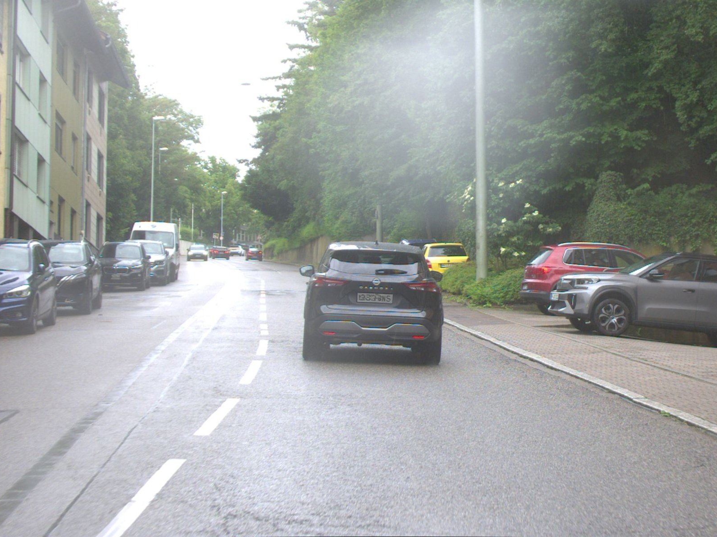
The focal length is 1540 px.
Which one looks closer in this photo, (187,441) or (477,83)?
(187,441)

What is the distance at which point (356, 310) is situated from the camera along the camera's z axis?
63.0 ft

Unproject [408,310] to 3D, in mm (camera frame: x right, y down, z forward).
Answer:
(618, 522, 19155)

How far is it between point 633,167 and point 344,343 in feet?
71.5

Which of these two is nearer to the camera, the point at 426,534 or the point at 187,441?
the point at 426,534

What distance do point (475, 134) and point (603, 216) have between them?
4.40m

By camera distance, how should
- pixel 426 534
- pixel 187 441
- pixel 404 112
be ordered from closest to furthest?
pixel 426 534, pixel 187 441, pixel 404 112

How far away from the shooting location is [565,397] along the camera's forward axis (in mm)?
15966

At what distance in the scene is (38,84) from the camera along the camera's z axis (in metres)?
46.1

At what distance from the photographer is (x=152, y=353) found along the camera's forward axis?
20.7 metres

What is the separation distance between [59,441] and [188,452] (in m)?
1.22

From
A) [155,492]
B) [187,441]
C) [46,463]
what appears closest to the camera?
[155,492]

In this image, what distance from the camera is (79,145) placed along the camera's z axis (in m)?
54.9

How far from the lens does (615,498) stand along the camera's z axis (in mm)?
9478

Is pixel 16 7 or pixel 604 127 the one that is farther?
pixel 16 7

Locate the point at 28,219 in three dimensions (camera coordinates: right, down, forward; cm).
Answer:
(-938, -140, 4374)

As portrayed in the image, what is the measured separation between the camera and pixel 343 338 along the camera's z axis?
1914cm

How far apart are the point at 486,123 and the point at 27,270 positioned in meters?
17.0

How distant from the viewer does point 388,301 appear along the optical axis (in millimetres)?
19160

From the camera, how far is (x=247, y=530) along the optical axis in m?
8.33

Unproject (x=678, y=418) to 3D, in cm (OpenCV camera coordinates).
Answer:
(296, 138, 1418)

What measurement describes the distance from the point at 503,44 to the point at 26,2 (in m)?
13.3

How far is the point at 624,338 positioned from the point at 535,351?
11.3ft
